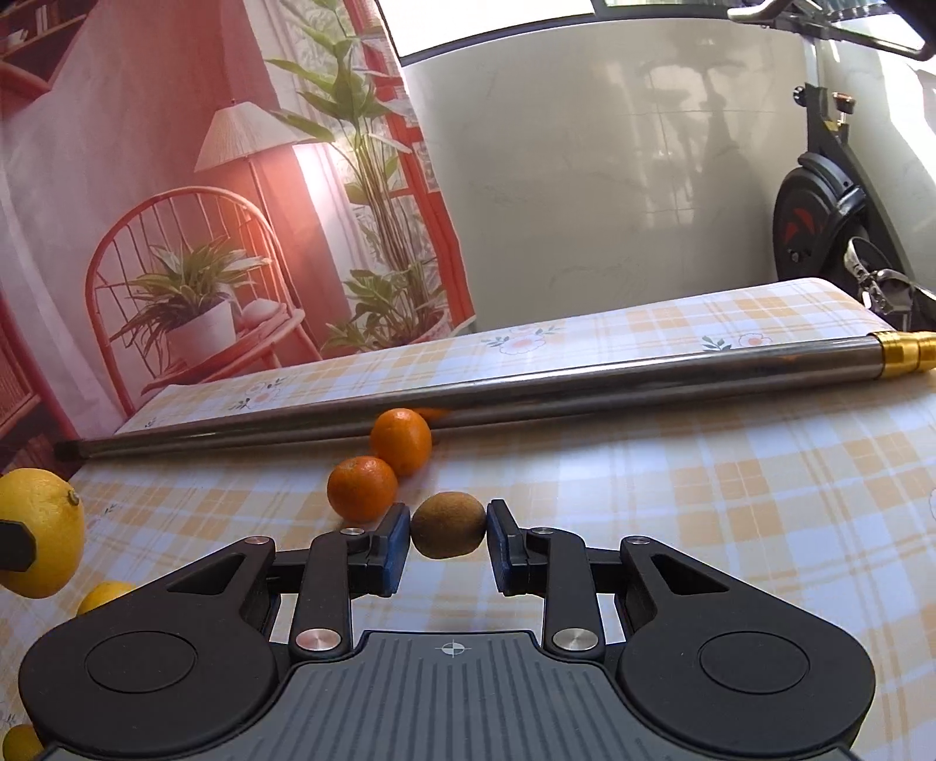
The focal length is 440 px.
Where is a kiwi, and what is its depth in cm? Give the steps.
Location: (448, 531)
Edge pixels: (448, 492), (448, 558)
Apparent size = 558 - 492 = 66 px
Actual size ≈ 2.1 cm
Distance from the camera = focal length · actual size / apparent size = 440 · 2.1 / 66 = 14.0 cm
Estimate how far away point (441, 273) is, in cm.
112.6
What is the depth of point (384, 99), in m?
0.880
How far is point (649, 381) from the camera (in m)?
0.225
